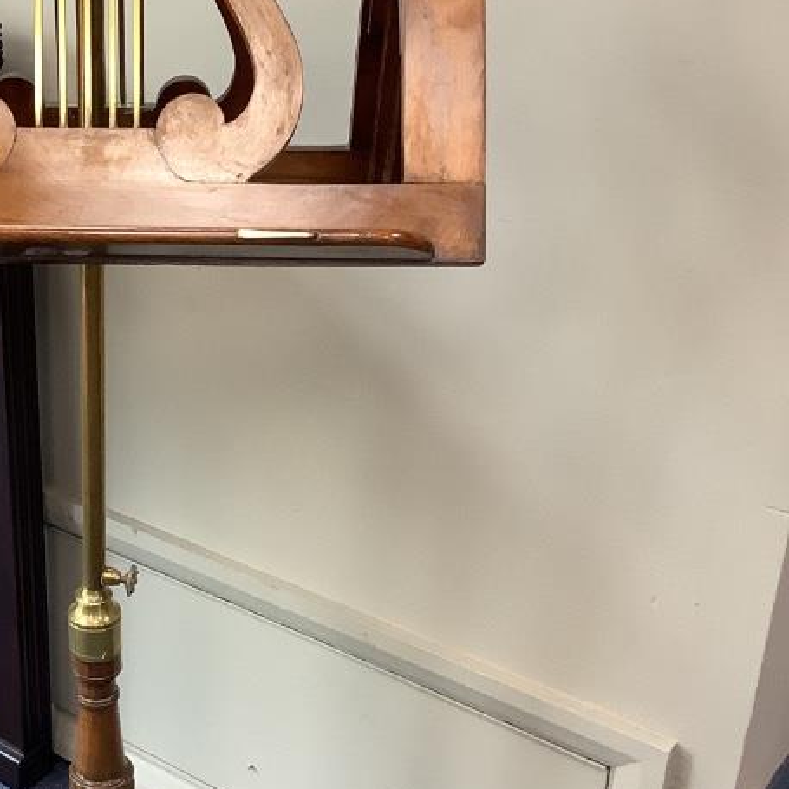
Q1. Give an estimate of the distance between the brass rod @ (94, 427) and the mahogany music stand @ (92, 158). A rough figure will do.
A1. Roughly 0.4 metres

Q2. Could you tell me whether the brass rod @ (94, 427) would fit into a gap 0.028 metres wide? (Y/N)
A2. Y

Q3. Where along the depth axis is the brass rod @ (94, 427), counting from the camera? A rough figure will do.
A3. Roughly 1.8 metres

